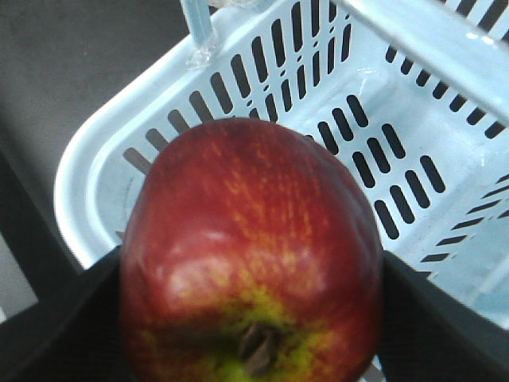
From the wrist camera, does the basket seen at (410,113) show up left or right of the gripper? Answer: right
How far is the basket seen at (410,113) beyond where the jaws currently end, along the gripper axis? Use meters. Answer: 0.231 m
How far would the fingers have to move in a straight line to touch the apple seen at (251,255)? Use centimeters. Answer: 4.3 cm
